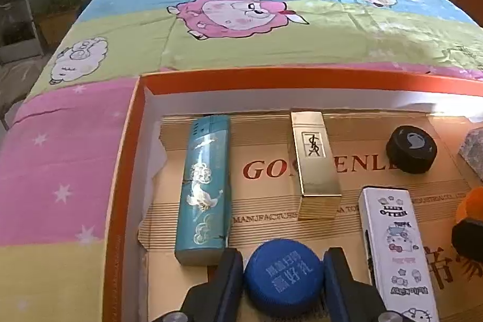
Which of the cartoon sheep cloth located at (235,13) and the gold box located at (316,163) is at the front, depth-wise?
the gold box
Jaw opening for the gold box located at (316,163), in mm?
18 mm
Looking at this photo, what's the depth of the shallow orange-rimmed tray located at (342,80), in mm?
187 mm
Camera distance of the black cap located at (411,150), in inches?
6.8 in
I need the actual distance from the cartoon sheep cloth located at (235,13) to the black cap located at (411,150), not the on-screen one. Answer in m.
0.222 m
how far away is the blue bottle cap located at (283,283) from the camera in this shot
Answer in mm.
112 mm
